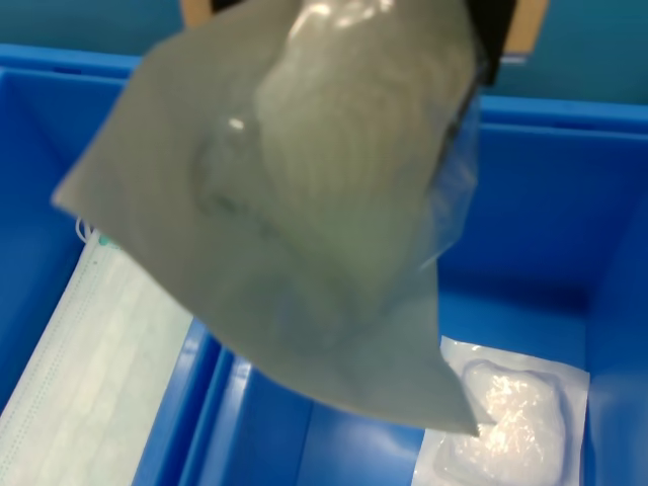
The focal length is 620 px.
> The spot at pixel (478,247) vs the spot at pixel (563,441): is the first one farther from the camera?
yes
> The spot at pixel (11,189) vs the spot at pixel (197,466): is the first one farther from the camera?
yes
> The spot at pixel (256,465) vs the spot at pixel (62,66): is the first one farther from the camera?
no
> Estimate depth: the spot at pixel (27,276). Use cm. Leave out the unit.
32.7
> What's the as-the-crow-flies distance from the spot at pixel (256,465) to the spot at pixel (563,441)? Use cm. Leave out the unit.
14.0
